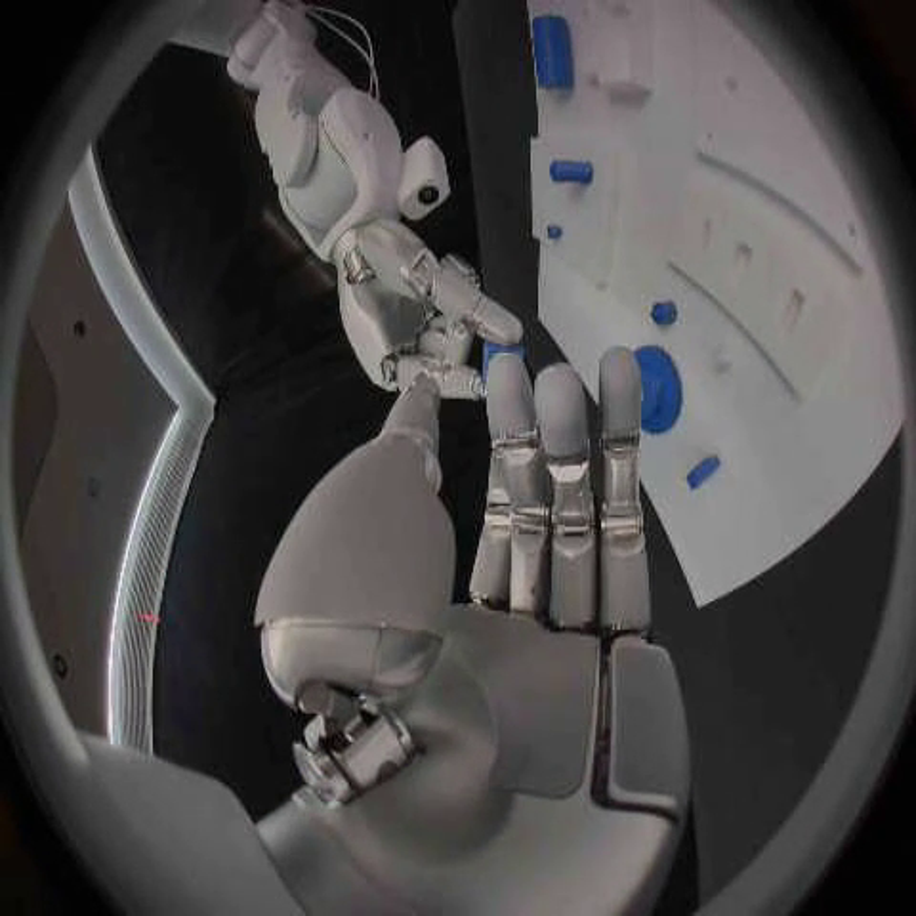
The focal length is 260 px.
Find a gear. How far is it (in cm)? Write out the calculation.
Pixel: (653, 388)
Edge pixels: (655, 346), (664, 432)
Size in the image = sqrt((664 - 655)^2 + (432 - 346)^2) = 86 px
True size: about 5.7 cm
Distance = focal length * true size / size in the image = 260 * 5.7 / 86 = 17.2 cm
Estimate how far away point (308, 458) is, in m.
0.916
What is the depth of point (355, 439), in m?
0.920
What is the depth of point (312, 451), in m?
0.937
